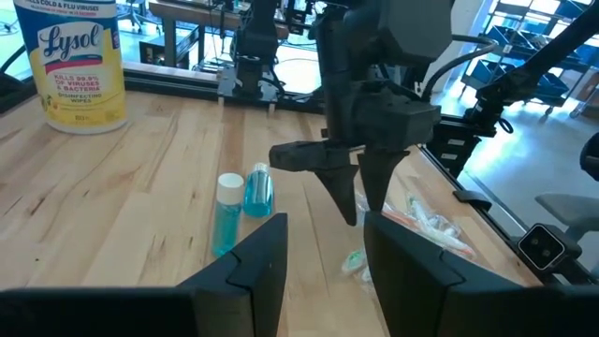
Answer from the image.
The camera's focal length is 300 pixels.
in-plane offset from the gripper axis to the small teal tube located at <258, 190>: Left: 65 mm, down: 97 mm.
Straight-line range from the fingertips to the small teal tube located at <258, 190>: 279 mm.
